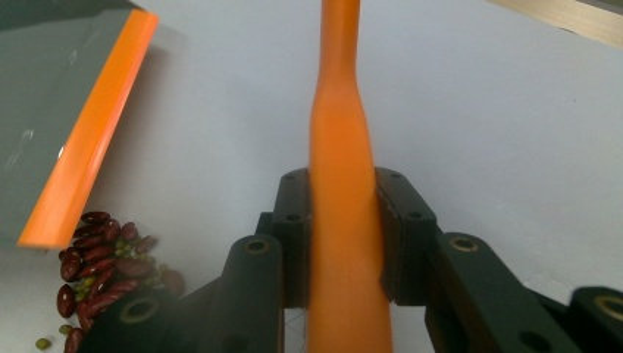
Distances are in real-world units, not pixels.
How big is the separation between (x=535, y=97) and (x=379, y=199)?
0.200 meters

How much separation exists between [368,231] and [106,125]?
0.152m

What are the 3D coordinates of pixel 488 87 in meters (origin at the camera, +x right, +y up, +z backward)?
(0.127, 0.063, -0.228)

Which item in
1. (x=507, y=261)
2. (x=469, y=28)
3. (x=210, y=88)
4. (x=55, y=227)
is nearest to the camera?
(x=55, y=227)

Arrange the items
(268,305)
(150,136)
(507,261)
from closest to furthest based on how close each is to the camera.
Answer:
1. (268,305)
2. (507,261)
3. (150,136)

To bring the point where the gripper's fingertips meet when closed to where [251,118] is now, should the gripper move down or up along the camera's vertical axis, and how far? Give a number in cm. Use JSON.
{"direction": "up", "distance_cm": 4.4}

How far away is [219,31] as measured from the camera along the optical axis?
10.05 inches

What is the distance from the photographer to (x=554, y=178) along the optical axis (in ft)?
0.616

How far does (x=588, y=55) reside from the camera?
0.815 ft

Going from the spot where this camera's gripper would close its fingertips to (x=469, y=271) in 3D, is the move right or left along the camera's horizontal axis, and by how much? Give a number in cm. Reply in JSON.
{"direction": "right", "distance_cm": 2.1}

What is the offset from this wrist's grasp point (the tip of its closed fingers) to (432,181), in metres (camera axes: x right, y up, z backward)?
(0.062, 0.003, -0.072)

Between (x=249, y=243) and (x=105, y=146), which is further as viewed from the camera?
(x=105, y=146)

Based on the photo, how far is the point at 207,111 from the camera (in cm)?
20.9

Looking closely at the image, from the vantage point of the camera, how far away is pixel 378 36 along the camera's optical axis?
0.256 meters

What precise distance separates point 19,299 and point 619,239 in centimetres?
29.8

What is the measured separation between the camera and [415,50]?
247 millimetres

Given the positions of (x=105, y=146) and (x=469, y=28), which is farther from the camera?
(x=469, y=28)

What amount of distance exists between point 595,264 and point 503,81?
0.437 ft

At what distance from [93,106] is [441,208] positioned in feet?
0.649

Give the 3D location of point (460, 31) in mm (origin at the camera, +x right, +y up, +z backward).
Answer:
(123, 119, -261)

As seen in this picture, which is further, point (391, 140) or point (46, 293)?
point (391, 140)

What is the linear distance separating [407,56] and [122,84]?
0.196 meters

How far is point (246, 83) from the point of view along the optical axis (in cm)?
22.4

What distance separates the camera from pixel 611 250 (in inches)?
6.49

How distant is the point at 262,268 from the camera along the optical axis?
0.064 m

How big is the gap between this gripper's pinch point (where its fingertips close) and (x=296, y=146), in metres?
0.088

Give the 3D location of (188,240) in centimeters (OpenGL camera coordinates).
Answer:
(-6.2, -3.3, -16.2)
